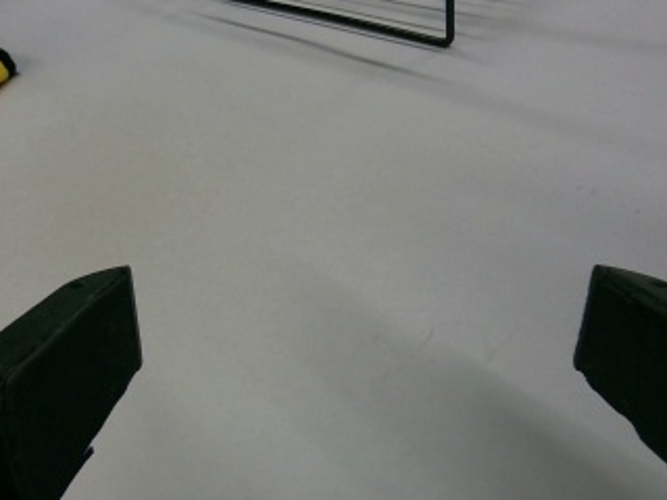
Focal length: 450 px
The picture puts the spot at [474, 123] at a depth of 20.1 centimetres.
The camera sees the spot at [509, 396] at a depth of 13.0 centimetres.
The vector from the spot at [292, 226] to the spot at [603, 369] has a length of 12.5 centimetres.
